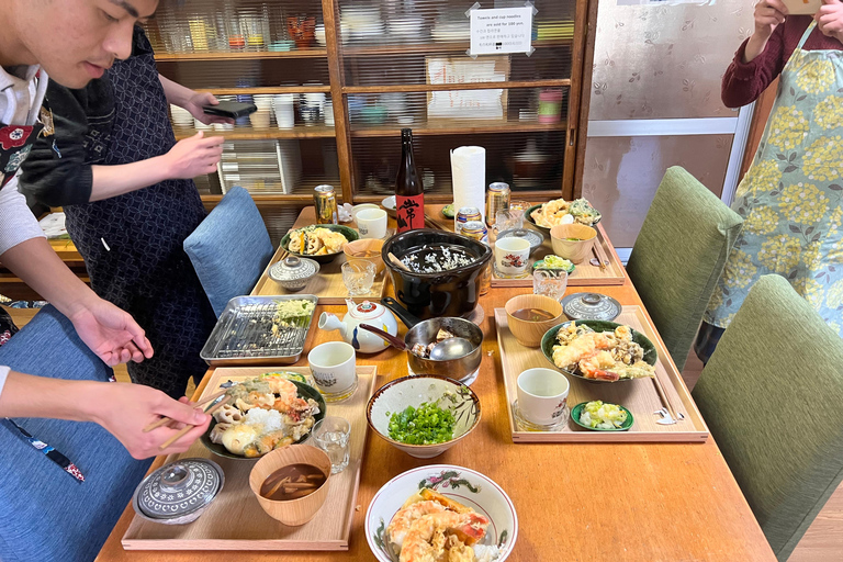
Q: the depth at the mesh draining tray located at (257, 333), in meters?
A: Approximately 1.258 m.
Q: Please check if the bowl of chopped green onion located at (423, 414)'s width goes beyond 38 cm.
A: no
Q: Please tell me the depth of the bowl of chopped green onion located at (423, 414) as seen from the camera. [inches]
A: It's roughly 38.7 in from the lens.
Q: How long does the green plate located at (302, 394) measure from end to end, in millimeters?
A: 198 mm end to end.
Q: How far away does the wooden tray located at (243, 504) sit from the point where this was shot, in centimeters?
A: Estimated at 90.6 cm.
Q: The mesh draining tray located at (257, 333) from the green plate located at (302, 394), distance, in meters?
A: I get 0.265 m.
